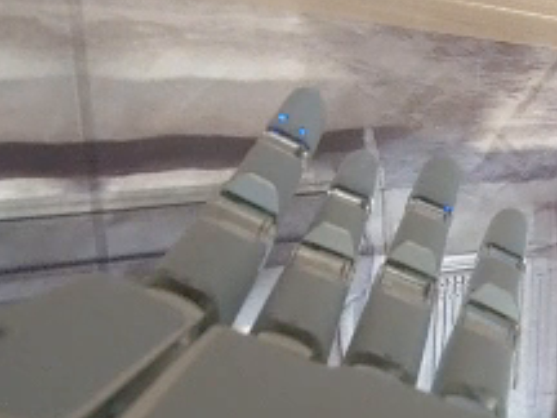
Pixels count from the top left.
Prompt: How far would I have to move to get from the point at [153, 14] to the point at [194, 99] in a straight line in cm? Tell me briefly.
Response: About 8.9 centimeters.

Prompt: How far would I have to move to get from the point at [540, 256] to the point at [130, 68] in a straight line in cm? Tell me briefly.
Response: About 58.7 centimeters.

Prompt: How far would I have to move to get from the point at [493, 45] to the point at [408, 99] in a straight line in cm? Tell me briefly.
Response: About 16.0 centimeters.

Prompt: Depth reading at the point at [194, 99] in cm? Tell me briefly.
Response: Around 67.9 centimeters.

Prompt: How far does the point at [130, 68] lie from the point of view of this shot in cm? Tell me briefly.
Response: Maybe 66.3 centimeters.

